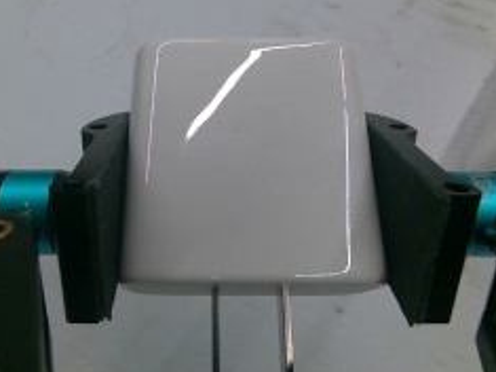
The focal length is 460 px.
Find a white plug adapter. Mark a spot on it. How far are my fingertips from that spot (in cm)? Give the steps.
Where the fingertips would meet: at (241, 173), depth ≈ 11.4 cm
White plug adapter: at (254, 222), depth ≈ 8.8 cm
Ahead = object depth - fingertip depth = 8.8 - 11.4 = -2.6 cm
Right of the fingertips ≈ 0.0 cm
Down from the fingertips ≈ 0.8 cm
Distance = sqrt(ahead^2 + right^2 + down^2) = sqrt((-2.6)^2 + 0.0^2 + 0.8^2) = 2.7 cm
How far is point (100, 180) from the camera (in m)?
0.08
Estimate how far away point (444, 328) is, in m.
0.15
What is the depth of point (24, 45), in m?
0.21
